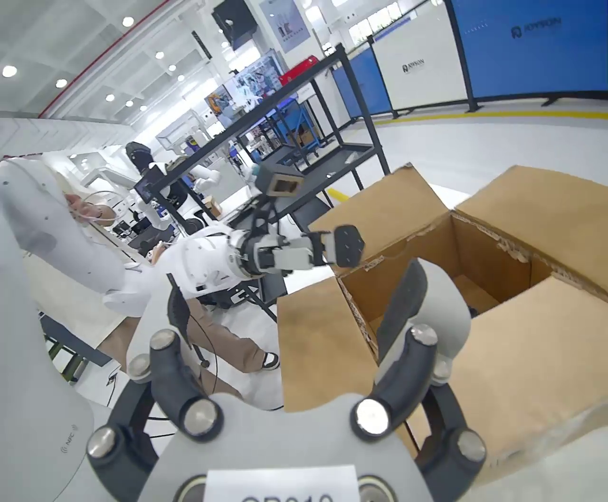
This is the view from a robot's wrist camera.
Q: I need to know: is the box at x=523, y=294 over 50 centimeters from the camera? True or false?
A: false
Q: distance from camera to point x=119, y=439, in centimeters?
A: 6 centimeters
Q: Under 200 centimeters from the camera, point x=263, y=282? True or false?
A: true
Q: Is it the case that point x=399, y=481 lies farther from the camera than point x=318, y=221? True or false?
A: false
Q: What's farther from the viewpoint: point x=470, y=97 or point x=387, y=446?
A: point x=470, y=97
